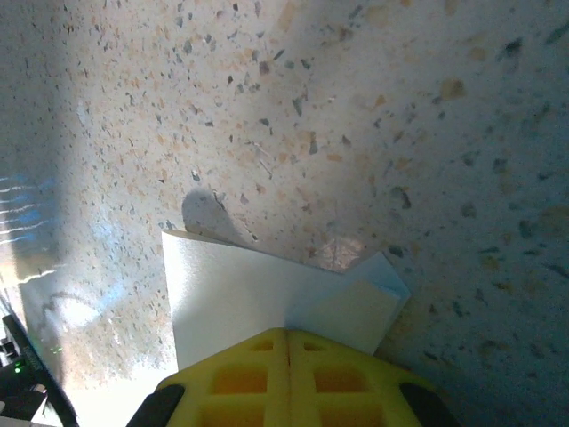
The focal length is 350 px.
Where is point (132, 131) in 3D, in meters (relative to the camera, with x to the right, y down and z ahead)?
(-0.054, -0.030, 0.123)

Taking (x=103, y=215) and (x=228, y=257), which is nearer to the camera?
(x=228, y=257)

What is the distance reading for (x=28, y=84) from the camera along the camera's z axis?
184 millimetres

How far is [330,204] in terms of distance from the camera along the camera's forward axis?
75 millimetres

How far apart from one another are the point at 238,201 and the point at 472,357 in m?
0.063

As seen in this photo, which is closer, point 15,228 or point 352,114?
point 352,114

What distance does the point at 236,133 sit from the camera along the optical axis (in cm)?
8.8

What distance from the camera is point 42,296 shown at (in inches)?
11.43

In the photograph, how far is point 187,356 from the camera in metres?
0.135

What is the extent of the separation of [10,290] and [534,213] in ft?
1.654

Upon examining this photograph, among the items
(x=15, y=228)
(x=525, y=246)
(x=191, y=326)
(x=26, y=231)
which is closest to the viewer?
(x=525, y=246)

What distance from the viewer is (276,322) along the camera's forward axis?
0.094 m

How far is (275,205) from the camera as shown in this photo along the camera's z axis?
0.280ft

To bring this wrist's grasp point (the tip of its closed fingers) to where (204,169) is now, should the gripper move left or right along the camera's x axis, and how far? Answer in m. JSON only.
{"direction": "left", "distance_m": 0.025}

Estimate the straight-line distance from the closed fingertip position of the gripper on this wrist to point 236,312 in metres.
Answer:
0.021

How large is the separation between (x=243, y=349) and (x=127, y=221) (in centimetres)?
9.1

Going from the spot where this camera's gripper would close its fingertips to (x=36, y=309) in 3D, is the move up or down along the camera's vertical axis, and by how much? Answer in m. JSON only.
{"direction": "down", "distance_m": 0.052}

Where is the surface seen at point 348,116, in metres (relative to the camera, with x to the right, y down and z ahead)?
(0.012, -0.019, 0.067)

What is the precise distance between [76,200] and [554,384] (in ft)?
0.648

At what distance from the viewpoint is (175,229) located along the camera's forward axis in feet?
0.391

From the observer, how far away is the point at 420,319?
6.7 centimetres

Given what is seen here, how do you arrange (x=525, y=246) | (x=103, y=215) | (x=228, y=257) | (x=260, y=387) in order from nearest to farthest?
(x=525, y=246)
(x=260, y=387)
(x=228, y=257)
(x=103, y=215)

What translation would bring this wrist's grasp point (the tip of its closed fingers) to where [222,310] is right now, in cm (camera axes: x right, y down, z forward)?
(-2.1, -0.5, 1.7)

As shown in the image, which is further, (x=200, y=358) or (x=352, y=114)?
(x=200, y=358)

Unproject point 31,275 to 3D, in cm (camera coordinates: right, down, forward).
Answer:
(-22.2, 5.1, 30.0)

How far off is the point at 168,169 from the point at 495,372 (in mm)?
101

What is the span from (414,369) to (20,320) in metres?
0.477
